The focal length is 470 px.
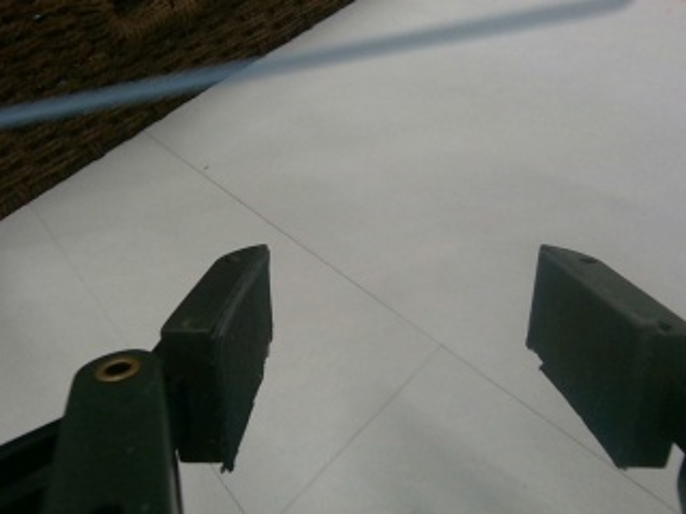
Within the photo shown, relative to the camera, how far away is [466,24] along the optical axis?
13.53 inches

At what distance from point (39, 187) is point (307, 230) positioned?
20.7 cm

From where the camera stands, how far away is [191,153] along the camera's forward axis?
1.034 feet

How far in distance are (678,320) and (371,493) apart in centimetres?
11.7

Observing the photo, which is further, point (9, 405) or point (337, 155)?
point (337, 155)

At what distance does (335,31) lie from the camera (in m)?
0.385

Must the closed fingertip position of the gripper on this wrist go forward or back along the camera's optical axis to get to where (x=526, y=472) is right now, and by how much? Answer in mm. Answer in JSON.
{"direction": "forward", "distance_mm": 34}

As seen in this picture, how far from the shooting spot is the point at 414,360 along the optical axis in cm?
18.1

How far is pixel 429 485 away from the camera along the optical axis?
0.494 ft

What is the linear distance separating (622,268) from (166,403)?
18.5cm

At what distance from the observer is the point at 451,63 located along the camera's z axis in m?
0.314

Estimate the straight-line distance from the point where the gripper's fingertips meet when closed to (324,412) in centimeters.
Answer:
8.5

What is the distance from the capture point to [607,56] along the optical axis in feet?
0.915

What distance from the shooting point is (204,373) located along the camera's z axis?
0.070 meters

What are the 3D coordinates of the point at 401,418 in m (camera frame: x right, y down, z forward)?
(0.021, 0.058, 0.167)

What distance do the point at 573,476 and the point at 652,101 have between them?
20.6cm

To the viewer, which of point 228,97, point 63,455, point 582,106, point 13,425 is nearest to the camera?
point 63,455

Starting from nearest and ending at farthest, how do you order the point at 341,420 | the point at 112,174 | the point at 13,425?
the point at 341,420
the point at 13,425
the point at 112,174

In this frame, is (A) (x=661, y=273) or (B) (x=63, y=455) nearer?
(B) (x=63, y=455)

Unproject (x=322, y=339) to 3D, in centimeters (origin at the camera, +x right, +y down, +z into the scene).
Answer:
(-0.8, 3.5, 19.7)

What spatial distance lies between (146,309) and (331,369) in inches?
4.11

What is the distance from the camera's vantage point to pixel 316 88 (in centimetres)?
33.2

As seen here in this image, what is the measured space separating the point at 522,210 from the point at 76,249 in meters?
0.249

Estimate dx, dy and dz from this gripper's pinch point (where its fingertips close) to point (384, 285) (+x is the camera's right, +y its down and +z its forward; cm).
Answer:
(0.6, 0.7, 9.6)

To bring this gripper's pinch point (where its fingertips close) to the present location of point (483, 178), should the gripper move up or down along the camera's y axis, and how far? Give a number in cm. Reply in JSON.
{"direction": "up", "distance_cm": 4.6}

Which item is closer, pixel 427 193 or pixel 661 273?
pixel 661 273

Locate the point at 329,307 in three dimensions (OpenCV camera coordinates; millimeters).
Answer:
(-6, 22, 207)
